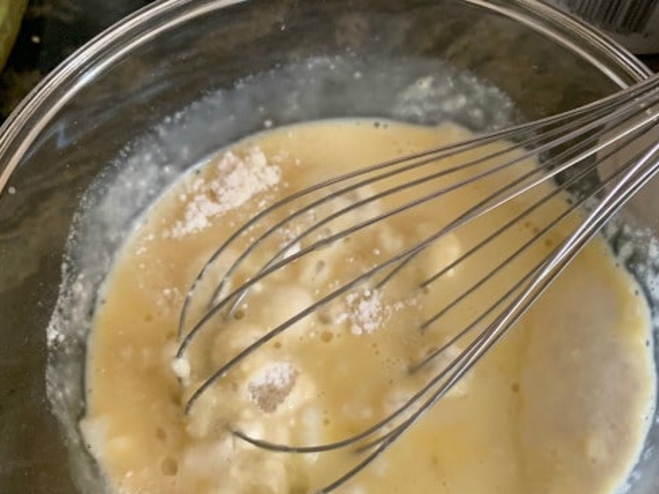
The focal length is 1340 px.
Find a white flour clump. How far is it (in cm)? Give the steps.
Position in the image: (224, 189)
Opposite edges: (165, 232), (267, 159)
Span in pixels = sqrt((267 - 165)^2 + (232 - 159)^2) = 125 px
Real span: about 3.3 cm
Depth = focal length * real span / span in pixels = 1340 * 3.3 / 125 = 35.4 cm
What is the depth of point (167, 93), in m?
0.351
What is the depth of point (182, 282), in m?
0.341
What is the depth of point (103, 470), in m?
0.322
